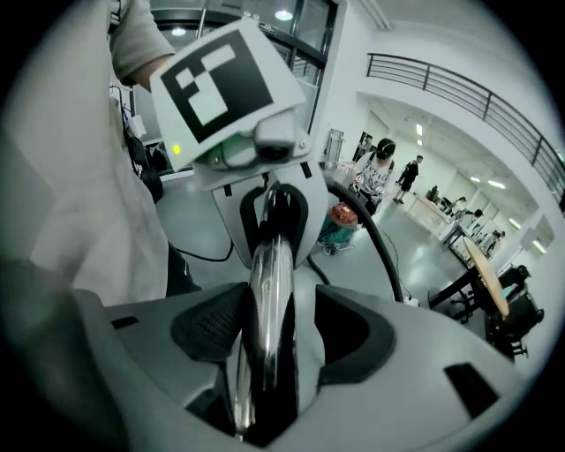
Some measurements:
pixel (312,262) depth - 116 centimeters
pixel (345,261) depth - 126 centimeters
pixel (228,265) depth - 105 centimeters
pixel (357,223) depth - 120 centimeters
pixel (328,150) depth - 331 centimeters
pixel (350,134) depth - 351 centimeters
